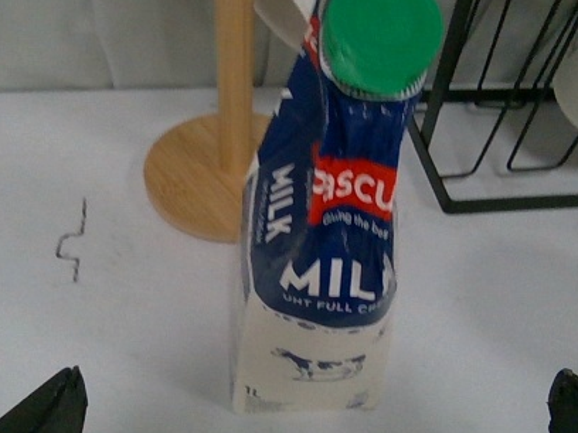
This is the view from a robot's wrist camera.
Given pixel x=231, y=399 and the milk at x=339, y=190, return the one farther from the camera. Answer: pixel x=231, y=399
Given pixel x=339, y=143 and pixel x=44, y=120, return the one farther from the camera. Answer: pixel x=44, y=120
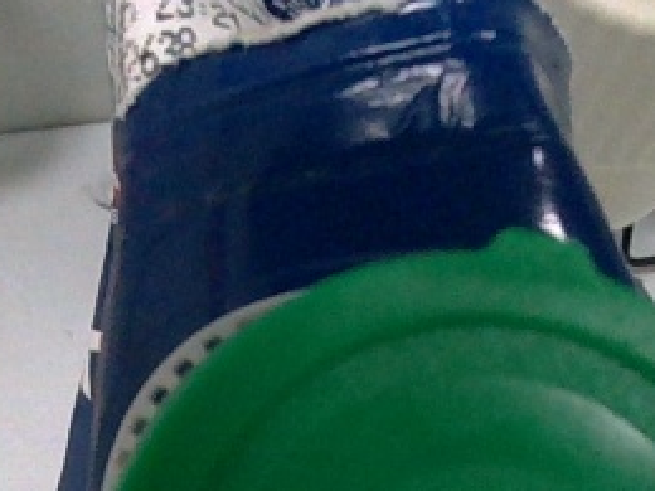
Given pixel x=653, y=31 and pixel x=265, y=177, return the one farther from the camera. Answer: pixel x=653, y=31
